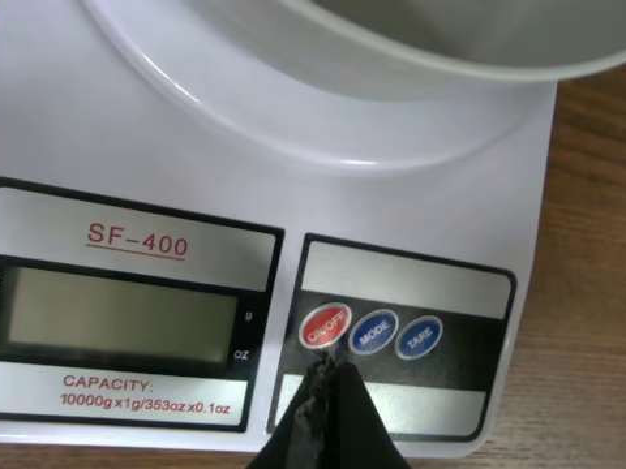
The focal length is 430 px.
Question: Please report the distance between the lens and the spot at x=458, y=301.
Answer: 12.4 cm

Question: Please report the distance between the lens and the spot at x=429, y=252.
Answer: 12.1 cm

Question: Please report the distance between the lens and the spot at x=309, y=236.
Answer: 11.3 cm

